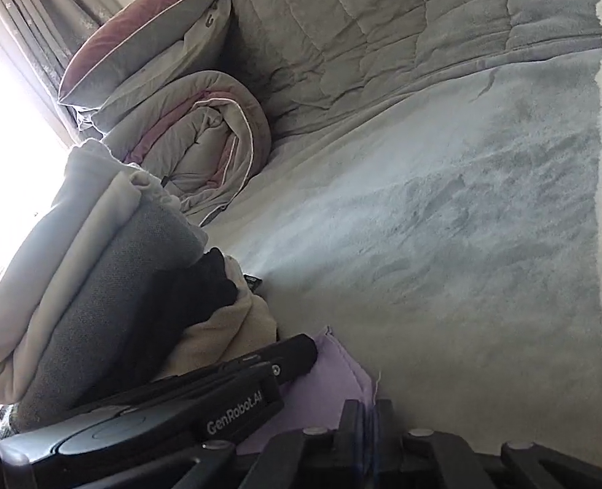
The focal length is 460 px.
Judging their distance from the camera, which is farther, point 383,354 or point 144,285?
point 144,285

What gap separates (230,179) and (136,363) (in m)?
0.635

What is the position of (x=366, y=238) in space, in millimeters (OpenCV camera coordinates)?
(40, -4, 279)

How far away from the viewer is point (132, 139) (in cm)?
82.8

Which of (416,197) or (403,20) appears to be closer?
(416,197)

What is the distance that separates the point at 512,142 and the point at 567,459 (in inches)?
7.89

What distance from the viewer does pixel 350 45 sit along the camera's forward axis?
23.03 inches

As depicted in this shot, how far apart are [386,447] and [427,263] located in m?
0.129

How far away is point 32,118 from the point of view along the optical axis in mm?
2247

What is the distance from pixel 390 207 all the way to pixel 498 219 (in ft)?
0.317

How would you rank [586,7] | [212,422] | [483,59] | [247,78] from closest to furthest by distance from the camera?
[212,422], [586,7], [483,59], [247,78]

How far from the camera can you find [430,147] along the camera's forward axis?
0.300 metres

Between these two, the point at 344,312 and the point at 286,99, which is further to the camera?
the point at 286,99

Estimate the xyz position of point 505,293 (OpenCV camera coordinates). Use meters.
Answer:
(0.076, 0.017, 0.157)

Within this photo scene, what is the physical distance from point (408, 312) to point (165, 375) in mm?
141

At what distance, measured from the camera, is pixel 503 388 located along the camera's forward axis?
0.413ft

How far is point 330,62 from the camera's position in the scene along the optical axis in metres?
0.658

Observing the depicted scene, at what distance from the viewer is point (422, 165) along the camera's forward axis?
0.292m

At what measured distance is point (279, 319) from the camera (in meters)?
0.284

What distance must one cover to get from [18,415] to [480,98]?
36.9 cm

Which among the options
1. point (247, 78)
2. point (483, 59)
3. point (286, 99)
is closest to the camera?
point (483, 59)

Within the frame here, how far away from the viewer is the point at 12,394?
234 mm

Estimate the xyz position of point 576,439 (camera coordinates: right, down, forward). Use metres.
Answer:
(0.070, 0.049, 0.094)
